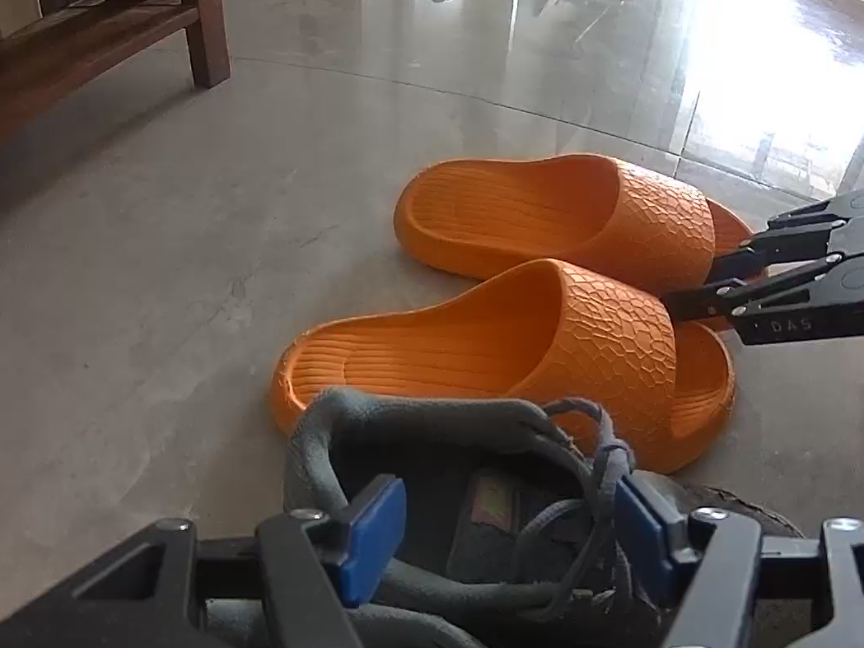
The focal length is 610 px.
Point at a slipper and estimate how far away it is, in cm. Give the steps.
Location: (475, 355)
Opposite edges: (304, 334), (733, 379)
Size in the image = √((733 − 304)² + (379 − 334)²) = 431 px
Physical size ≈ 22.4 cm
Distance from the camera = focal length × physical size ÷ size in the image = 610 × 22.4 ÷ 431 = 31.7 cm
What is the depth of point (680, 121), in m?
0.577
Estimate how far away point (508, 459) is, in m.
0.235
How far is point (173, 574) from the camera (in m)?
0.072
